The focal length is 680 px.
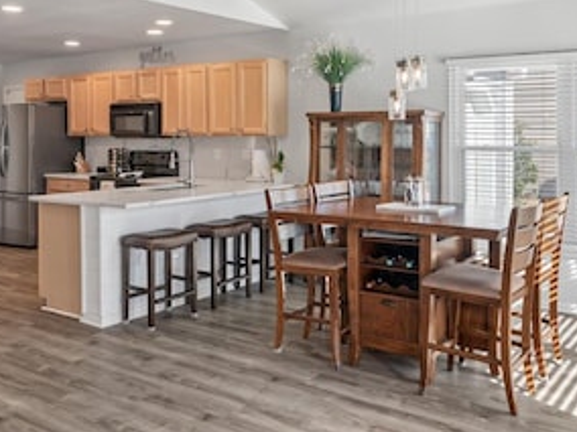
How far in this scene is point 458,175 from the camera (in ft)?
18.5

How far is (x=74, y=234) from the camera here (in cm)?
509

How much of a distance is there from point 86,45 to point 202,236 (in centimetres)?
366

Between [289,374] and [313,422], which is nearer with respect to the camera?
[313,422]

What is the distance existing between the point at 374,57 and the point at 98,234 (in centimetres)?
284

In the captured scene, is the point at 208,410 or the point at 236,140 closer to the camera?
the point at 208,410

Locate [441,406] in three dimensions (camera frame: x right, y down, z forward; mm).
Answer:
(763, 941, 3429)

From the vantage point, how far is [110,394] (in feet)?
12.0

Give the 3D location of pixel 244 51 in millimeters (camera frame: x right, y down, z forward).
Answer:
(-437, -1671, 6856)

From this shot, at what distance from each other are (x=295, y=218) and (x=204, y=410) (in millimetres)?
1228

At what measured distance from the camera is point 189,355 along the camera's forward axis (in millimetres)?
4252

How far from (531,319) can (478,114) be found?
2305 millimetres

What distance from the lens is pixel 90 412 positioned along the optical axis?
342cm

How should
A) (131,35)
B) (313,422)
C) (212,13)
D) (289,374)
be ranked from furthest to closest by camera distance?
(131,35) > (212,13) > (289,374) > (313,422)

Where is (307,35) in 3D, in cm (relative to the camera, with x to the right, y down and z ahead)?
(19, -173, 643)

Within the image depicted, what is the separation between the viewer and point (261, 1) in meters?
6.05

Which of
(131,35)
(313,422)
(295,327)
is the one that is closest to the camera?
(313,422)

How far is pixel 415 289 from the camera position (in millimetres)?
3906

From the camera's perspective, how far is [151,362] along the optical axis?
4155mm

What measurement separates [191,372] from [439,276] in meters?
1.50

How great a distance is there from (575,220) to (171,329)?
3.11 meters

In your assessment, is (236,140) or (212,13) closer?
(212,13)

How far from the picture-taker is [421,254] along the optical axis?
3.71 m
